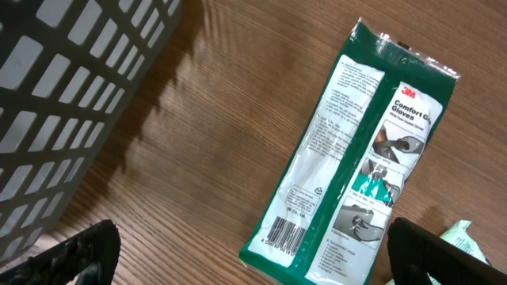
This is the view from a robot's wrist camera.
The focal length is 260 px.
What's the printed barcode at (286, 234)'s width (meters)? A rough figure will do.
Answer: 0.03m.
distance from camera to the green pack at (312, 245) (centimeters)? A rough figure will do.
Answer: 27cm.
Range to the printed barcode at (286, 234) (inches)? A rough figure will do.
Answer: 11in.
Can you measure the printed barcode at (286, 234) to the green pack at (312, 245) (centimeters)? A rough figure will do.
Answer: 3cm.
